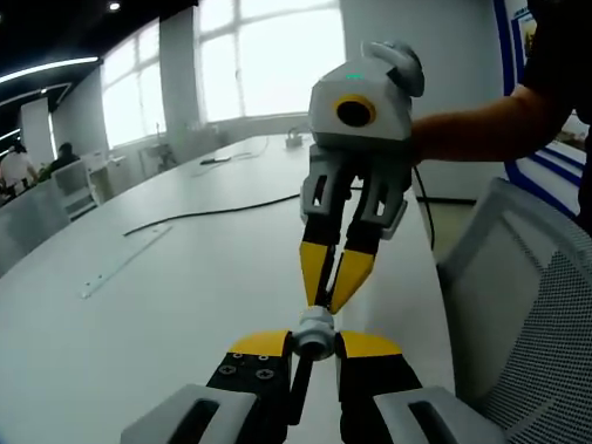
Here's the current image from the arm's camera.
[INFO] camera-to-gland located at x=313, y=334 distance: 11.1 cm
[INFO] camera-to-point x=124, y=291 distance: 34.9 cm
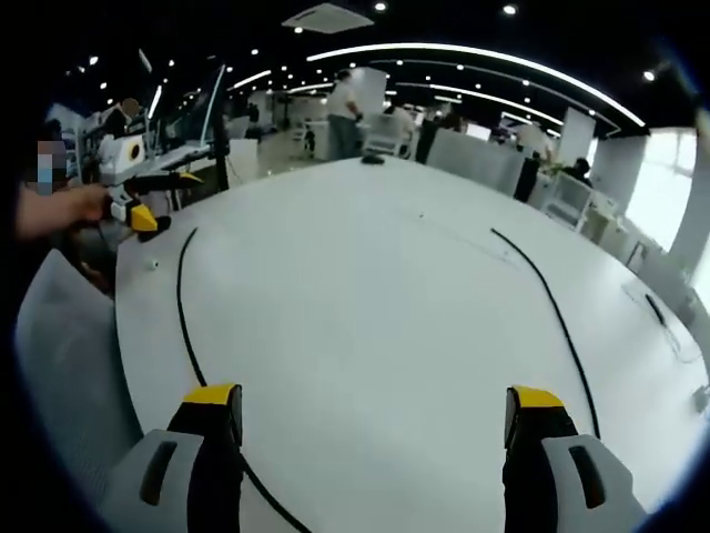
[INFO] camera-to-point x=251, y=418 distance: 16.1 cm
[INFO] camera-to-point x=468, y=365 distance: 22.2 cm
